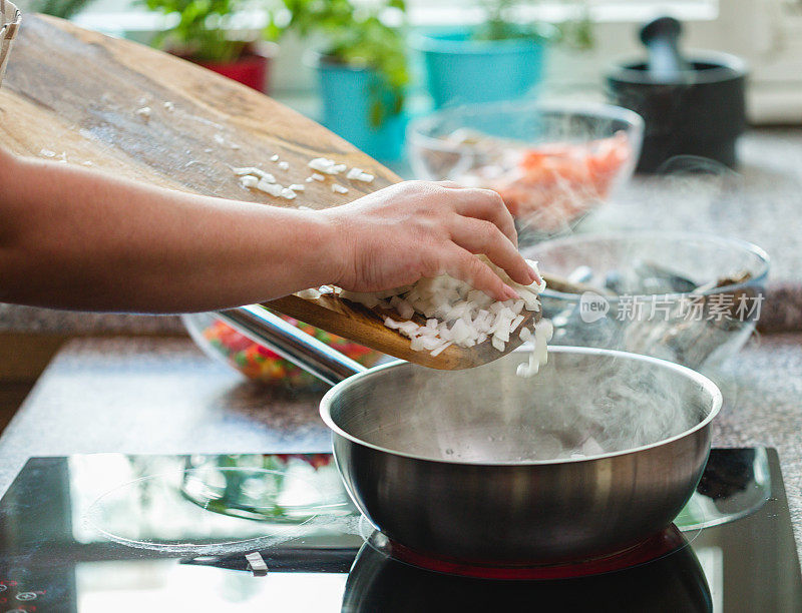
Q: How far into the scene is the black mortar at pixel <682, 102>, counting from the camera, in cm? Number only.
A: 168.6
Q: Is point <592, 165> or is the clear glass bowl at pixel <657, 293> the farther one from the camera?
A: point <592, 165>
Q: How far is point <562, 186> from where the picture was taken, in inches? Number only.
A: 60.2
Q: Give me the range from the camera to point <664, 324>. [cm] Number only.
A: 118.5
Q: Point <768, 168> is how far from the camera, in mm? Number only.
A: 1803
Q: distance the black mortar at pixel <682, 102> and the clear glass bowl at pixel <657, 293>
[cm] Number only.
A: 47.2
